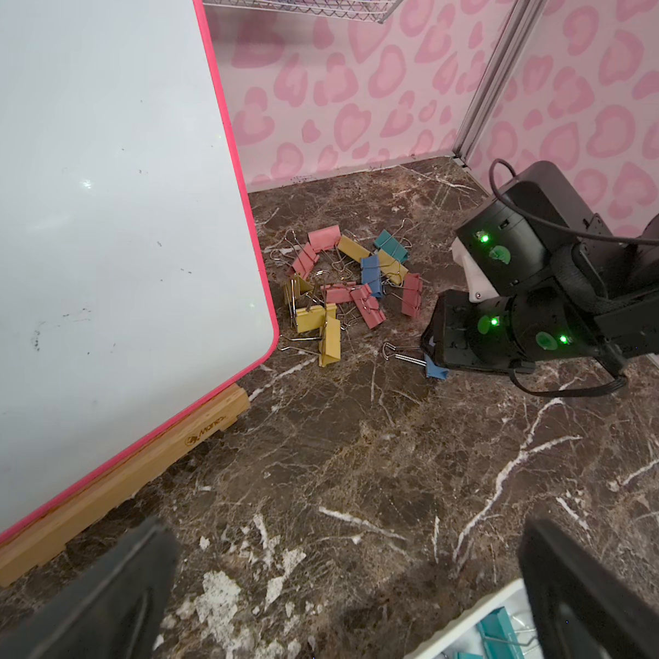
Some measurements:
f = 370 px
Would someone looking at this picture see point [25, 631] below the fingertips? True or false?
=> true
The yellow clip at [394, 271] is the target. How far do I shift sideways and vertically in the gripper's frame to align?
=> 6.5 cm to the right and 7.7 cm down
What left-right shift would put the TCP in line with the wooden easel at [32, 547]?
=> 20.5 cm to the left
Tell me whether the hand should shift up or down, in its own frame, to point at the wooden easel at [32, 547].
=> down
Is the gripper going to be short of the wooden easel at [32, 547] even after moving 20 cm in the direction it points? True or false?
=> false
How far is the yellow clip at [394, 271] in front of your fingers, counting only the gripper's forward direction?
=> about 42.7 cm
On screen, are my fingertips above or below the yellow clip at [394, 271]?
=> below
